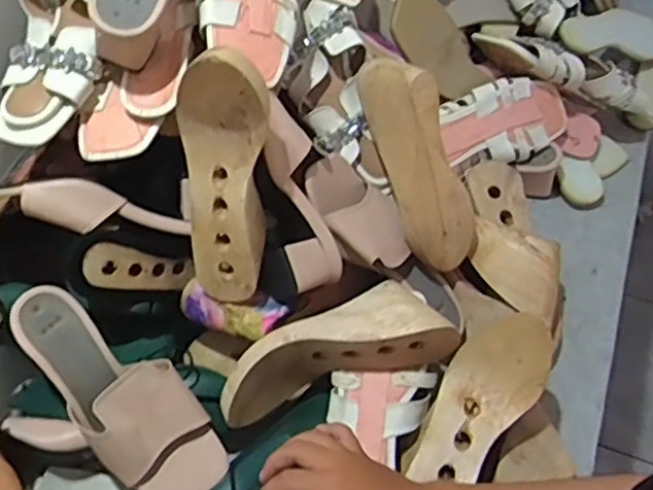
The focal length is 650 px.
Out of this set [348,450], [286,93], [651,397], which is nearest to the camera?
[348,450]

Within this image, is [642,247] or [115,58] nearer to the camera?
[115,58]

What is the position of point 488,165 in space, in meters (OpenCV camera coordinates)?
(0.190, -0.093, 0.758)

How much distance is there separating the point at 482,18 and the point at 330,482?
625mm

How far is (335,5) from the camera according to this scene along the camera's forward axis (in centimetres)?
66.1

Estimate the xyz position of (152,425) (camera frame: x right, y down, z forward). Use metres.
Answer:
(-0.160, 0.167, 0.599)

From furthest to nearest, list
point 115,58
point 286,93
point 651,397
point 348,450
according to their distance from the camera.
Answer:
point 651,397 > point 286,93 > point 115,58 > point 348,450

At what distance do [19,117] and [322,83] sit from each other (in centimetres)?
30.2

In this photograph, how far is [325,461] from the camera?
1.625 ft

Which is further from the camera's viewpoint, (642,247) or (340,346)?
(642,247)

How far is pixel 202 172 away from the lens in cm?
59.0

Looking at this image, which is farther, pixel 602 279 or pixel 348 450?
pixel 602 279

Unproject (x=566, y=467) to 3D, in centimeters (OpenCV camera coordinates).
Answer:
(22.5, 20.8, 60.6)

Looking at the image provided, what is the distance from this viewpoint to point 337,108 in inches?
27.20

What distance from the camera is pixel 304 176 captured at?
0.640 metres

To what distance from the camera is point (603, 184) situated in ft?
2.713

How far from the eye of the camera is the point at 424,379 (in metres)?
0.625

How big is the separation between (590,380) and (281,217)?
36.8cm

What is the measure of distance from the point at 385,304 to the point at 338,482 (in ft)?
0.602

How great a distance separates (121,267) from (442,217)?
312 mm

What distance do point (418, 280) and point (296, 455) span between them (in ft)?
0.822

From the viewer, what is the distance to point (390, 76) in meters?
0.624

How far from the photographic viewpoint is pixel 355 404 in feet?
2.034
